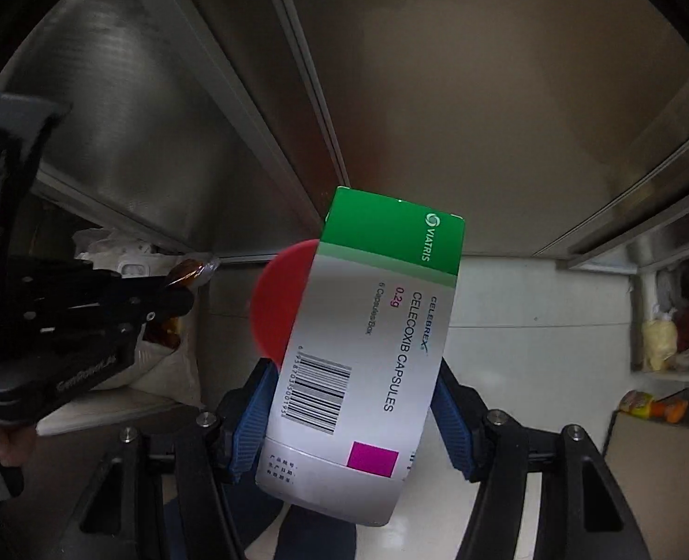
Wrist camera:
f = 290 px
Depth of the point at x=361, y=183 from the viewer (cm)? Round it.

About 31 centimetres.

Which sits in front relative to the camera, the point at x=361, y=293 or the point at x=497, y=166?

The point at x=361, y=293.

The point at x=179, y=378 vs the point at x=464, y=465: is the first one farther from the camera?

Yes.

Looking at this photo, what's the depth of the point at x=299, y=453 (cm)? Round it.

About 9 centimetres.

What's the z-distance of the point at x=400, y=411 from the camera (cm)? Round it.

About 9 centimetres.

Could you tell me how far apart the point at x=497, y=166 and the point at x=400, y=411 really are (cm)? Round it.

About 27 centimetres.

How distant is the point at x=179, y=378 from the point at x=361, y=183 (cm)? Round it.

About 52 centimetres.

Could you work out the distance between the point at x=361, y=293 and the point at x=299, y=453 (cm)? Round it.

About 6 centimetres.

